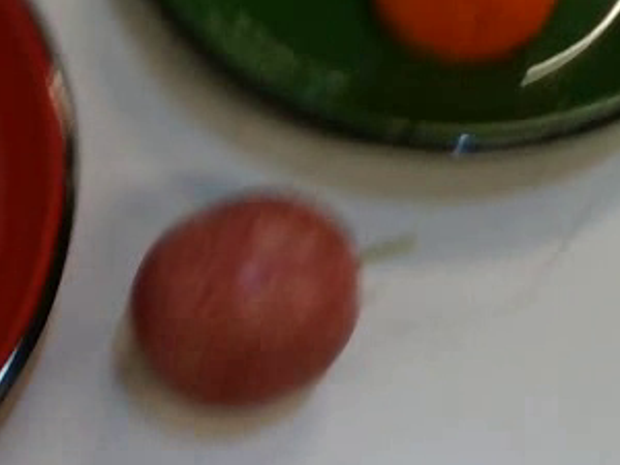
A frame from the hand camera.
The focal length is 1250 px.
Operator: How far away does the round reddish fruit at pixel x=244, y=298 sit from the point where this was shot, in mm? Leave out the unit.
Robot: 336
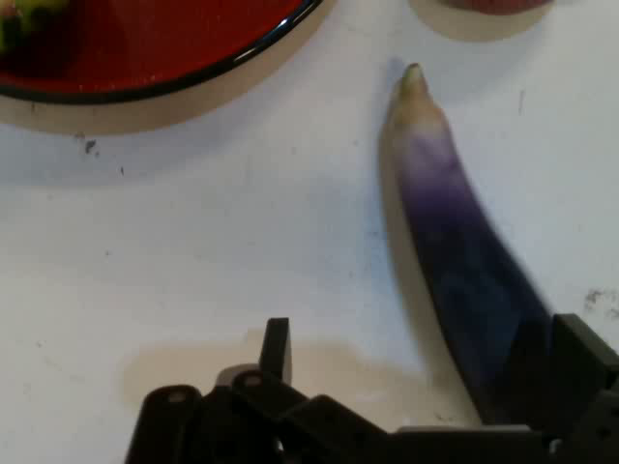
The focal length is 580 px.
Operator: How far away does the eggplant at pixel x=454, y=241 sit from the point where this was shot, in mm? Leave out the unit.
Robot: 231
